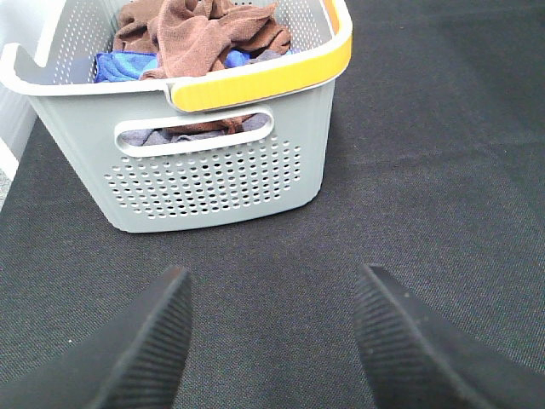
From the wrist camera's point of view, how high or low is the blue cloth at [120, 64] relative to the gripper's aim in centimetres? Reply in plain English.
3.0 cm up in the tool frame.
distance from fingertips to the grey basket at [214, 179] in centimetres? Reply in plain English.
Roughly 25.9 cm.
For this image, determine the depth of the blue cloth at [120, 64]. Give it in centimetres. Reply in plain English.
It's about 48.9 cm away.
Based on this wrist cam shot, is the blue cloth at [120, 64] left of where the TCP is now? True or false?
True
